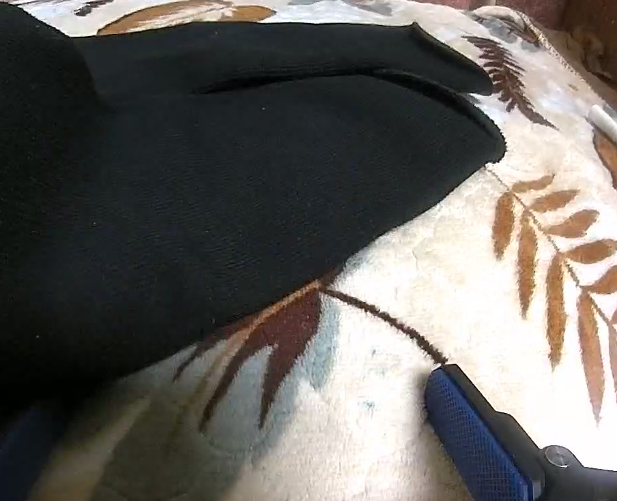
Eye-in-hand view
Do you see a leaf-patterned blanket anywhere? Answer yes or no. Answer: Yes
